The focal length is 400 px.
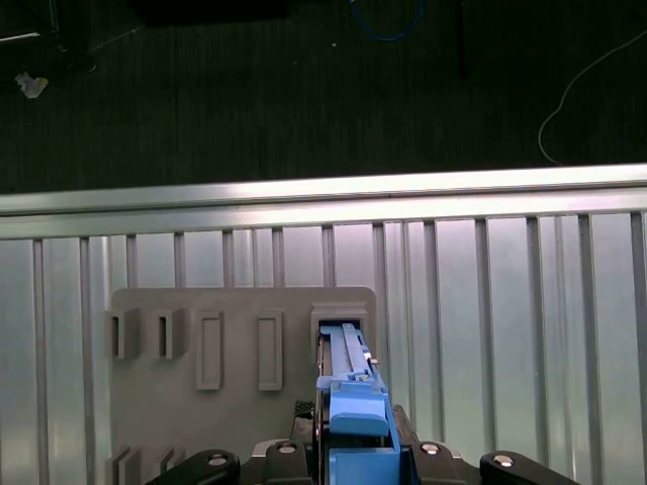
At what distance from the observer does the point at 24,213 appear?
1.064 feet

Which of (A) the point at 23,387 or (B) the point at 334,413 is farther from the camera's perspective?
(A) the point at 23,387

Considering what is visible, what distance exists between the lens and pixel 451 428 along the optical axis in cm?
31.0

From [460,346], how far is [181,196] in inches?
9.82

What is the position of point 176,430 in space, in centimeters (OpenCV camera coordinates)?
(-11.5, 14.3, 30.8)

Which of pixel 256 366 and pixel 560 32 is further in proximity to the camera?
pixel 560 32

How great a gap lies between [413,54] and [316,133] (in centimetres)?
36.1

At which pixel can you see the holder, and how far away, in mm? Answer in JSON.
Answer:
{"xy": [238, 425], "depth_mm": 305}

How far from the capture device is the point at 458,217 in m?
0.314

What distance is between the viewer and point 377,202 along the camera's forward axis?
1.032 ft

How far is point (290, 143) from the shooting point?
3.766ft

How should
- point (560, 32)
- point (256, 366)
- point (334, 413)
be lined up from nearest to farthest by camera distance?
1. point (334, 413)
2. point (256, 366)
3. point (560, 32)

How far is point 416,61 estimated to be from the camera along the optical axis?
1140 mm

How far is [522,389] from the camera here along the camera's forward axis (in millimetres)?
309

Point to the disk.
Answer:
[349, 375]

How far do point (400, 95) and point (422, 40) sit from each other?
0.170 metres

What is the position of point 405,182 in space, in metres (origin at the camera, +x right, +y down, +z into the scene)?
(0.064, -0.051, 0.313)

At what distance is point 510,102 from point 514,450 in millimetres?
1074

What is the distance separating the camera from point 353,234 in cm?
31.5
